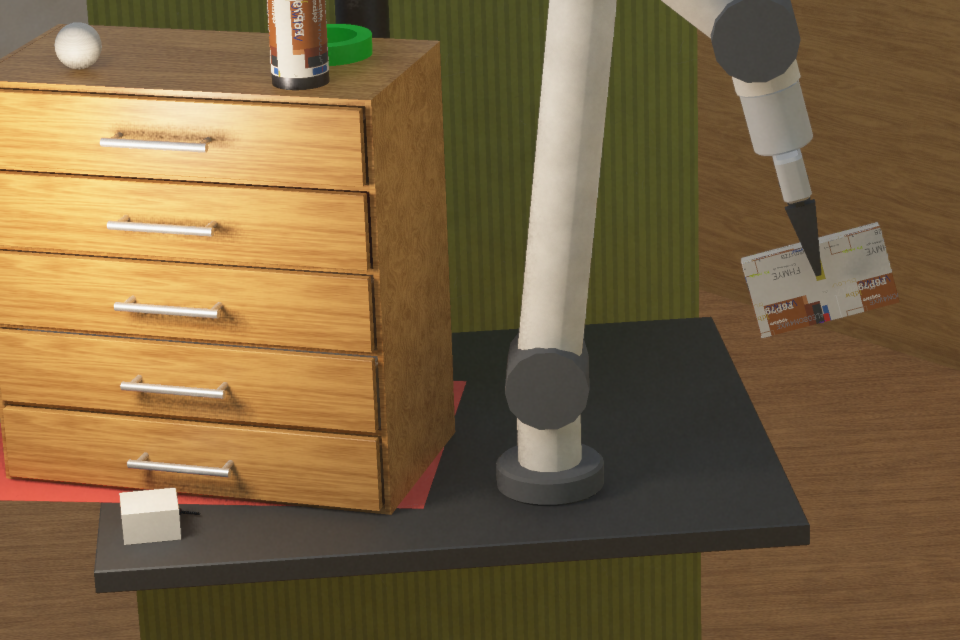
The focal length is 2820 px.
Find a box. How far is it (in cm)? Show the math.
Position in the image: (825, 294)
Edges: (751, 298), (889, 262)
Apparent size = sqrt((889 - 751)**2 + (298 - 262)**2) = 143 px
Physical size ~ 16.9 cm
Distance = focal length * physical size / apparent size = 2820 * 16.9 / 143 = 333.3 cm
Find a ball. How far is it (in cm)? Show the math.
Position in the image: (78, 45)
Edges: (55, 45), (101, 45)
Apparent size = 101 - 55 = 46 px
Physical size ~ 5.5 cm
Distance = focal length * physical size / apparent size = 2820 * 5.5 / 46 = 337.2 cm
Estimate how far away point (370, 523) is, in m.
3.427
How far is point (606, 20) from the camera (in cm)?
327.7
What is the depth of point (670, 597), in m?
4.413
